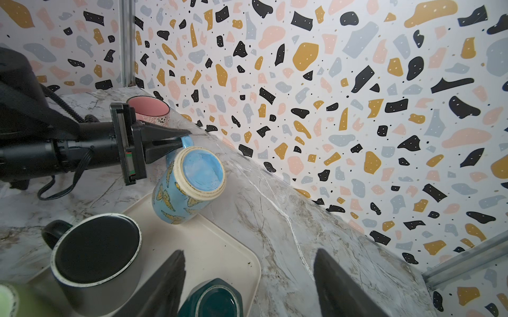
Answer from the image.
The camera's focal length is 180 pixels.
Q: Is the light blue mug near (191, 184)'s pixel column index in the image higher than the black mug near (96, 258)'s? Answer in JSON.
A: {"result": "yes"}
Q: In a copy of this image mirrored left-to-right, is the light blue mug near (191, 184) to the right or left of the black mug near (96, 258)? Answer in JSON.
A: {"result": "left"}
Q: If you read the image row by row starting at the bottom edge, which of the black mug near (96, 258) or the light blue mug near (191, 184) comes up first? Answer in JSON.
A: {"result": "the black mug"}
